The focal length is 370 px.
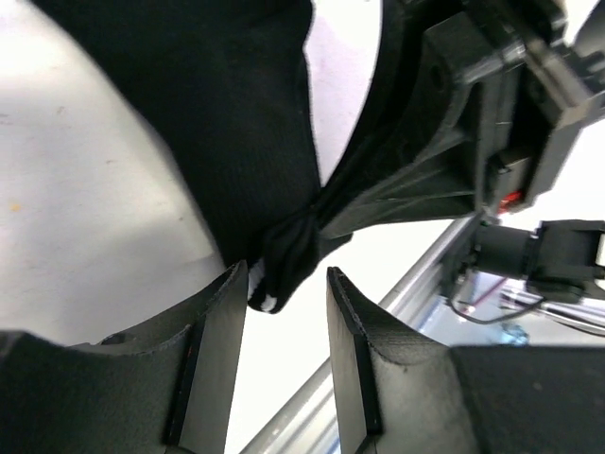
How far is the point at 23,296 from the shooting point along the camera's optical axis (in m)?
0.110

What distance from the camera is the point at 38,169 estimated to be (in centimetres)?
10.6

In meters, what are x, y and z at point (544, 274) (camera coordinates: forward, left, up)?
(0.391, -0.261, -0.048)

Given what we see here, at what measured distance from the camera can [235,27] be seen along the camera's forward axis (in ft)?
0.469

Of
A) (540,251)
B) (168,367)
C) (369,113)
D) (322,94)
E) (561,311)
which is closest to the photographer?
(168,367)

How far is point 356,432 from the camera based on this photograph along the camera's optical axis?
2.76 inches

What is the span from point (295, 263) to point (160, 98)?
91 mm

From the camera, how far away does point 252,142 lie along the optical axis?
16.1 centimetres

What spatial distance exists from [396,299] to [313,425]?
129 mm

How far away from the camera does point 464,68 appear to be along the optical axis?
92 millimetres

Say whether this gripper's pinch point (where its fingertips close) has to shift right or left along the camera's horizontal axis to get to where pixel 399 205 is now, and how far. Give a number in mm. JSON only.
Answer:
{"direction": "right", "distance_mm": 53}

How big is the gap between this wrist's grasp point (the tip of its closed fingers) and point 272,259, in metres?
0.022

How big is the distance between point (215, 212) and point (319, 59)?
10.1 cm

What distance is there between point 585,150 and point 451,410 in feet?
2.414

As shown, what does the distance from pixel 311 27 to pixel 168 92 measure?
0.084 meters

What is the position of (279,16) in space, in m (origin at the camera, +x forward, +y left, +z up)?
(0.158, 0.009, 0.092)

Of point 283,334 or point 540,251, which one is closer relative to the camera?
point 283,334

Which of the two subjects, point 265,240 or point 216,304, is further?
point 265,240

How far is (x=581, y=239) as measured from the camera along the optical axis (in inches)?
14.77

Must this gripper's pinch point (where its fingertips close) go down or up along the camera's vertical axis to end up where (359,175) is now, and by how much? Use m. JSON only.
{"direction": "up", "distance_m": 0.040}

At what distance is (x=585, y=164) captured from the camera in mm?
604

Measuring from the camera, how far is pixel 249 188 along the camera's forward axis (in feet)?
0.536

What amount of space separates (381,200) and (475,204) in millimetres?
42

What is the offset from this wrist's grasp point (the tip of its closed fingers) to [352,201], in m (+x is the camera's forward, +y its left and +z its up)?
(0.012, -0.028, 0.030)

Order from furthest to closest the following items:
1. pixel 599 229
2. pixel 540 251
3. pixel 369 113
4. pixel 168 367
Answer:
pixel 540 251, pixel 599 229, pixel 369 113, pixel 168 367

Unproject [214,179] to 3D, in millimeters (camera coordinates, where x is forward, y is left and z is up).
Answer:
(151, 35, 20)
